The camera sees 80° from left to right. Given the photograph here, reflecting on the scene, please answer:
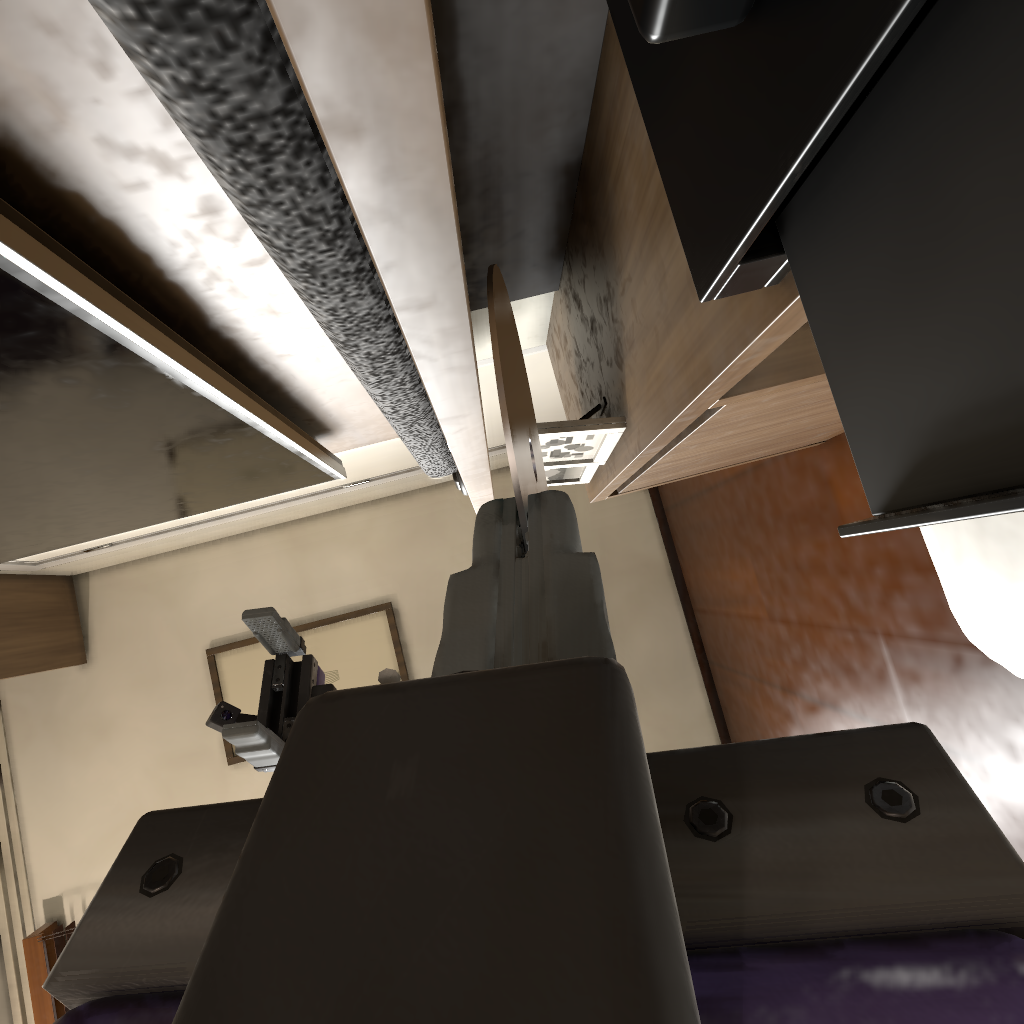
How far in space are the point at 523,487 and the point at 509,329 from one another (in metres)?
0.065

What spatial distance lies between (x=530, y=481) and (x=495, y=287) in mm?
53

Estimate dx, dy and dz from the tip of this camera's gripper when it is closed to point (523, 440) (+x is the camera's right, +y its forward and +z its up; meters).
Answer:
(-0.002, 0.012, 0.027)

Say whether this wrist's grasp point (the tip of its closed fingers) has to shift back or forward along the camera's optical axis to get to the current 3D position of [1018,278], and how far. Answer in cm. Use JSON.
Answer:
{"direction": "forward", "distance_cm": 2.9}

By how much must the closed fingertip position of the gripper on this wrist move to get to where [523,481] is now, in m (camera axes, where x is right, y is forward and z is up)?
(-0.002, -0.009, 0.015)

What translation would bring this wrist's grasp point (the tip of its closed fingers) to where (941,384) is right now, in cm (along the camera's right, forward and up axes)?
(15.5, 6.9, 5.5)

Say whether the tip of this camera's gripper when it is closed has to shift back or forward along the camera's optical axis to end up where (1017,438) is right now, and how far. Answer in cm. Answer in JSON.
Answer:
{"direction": "forward", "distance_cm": 4.4}

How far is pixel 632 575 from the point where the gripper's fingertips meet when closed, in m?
2.192

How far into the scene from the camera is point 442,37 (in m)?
0.473

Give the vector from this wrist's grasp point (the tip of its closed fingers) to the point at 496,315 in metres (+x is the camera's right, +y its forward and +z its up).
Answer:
(-0.009, -0.007, 0.056)

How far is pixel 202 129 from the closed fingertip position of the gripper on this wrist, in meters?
0.166

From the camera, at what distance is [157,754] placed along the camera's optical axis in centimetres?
219.6

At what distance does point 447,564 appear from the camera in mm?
2290

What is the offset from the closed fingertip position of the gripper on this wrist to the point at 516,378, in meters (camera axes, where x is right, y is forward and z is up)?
(-0.004, 0.024, 0.047)

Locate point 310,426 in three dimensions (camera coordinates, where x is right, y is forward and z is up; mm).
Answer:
(-310, 939, 132)

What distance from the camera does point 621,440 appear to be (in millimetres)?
798

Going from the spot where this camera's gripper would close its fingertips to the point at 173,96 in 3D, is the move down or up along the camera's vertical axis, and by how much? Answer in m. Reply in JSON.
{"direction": "up", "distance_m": 0.129}

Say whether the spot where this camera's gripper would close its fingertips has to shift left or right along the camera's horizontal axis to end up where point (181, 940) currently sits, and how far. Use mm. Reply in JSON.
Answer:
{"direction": "left", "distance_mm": 39}

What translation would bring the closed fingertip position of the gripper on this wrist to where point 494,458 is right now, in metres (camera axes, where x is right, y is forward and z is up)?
(-0.067, 1.983, 0.195)

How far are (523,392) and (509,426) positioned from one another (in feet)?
0.227
